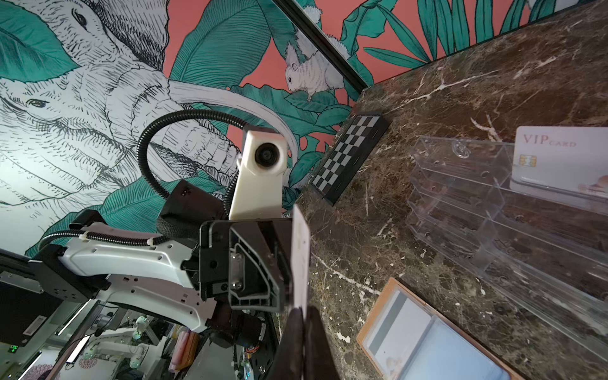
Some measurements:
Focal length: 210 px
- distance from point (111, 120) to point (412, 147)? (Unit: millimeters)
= 781
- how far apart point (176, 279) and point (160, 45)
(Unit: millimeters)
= 628
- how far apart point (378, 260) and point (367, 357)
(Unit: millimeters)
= 134
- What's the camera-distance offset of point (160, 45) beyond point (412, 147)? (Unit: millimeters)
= 167
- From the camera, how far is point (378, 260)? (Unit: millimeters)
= 364
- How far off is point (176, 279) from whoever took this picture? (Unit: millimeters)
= 301
